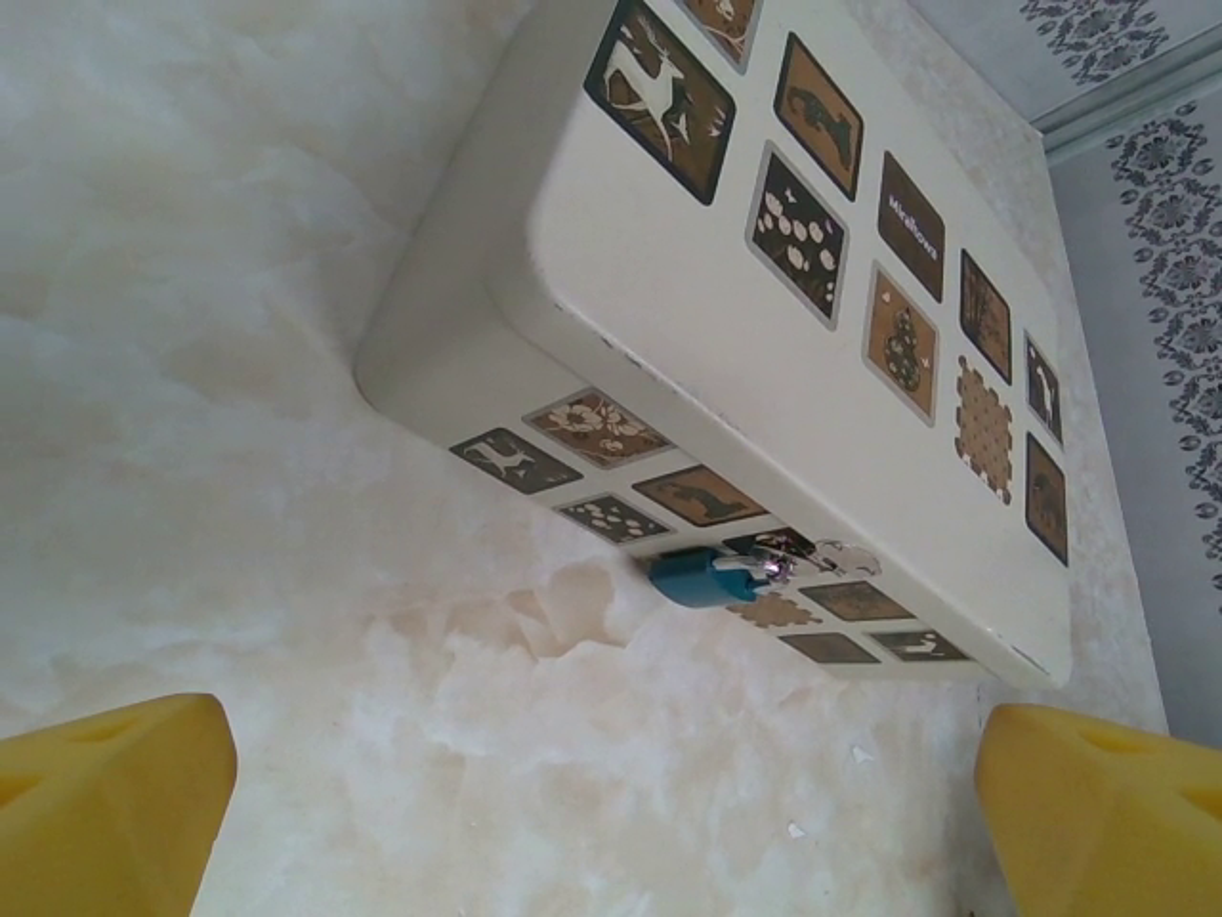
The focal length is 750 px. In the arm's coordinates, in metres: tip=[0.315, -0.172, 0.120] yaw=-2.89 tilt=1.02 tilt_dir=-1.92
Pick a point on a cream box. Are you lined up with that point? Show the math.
Cream box: pixel (669, 289)
Where the gripper would land if lowered straight down: (286, 727)
Gap right in the picture ≈ 0.034 m
Gap up in the picture ≈ 0.086 m
Picture right, in the arm's axes = (cos(yaw), sin(yaw)) = (cos(-2.89), sin(-2.89)) = (-0.969, -0.249)
Picture up, in the arm's axes = (-sin(yaw), cos(yaw)) = (0.249, -0.969)
Move = gap right · picture right + gap up · picture up = 0.034 · (-0.969, -0.249) + 0.086 · (0.249, -0.969) = (-0.012, -0.092) m
New position = tip + move = (0.315, -0.172) + (-0.012, -0.092) = (0.303, -0.264) m
Length of the move = √((-0.012)² + (-0.092)²) = 0.093 m
Lined up (within 0.02 m)? 0.093 ≥ 0.02, so no
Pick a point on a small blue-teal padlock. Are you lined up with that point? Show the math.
Small blue-teal padlock: pixel (701, 575)
Where the gripper would land if lowered straight down: (286, 727)
Gap right in the picture ≈ 0.104 m
Gap up in the picture ≈ 0.043 m
Picture right, in the arm's axes = (cos(yaw), sin(yaw)) = (cos(-2.89), sin(-2.89)) = (-0.969, -0.249)
Picture up, in the arm's axes = (-sin(yaw), cos(yaw)) = (0.249, -0.969)
Move = gap right · picture right + gap up · picture up = 0.104 · (-0.969, -0.249) + 0.043 · (0.249, -0.969) = (-0.090, -0.068) m
New position = tip + move = (0.315, -0.172) + (-0.090, -0.068) = (0.225, -0.240) m
Length of the move = √((-0.090)² + (-0.068)²) = 0.113 m
Lined up (within 0.02 m)? 0.113 ≥ 0.02, so no
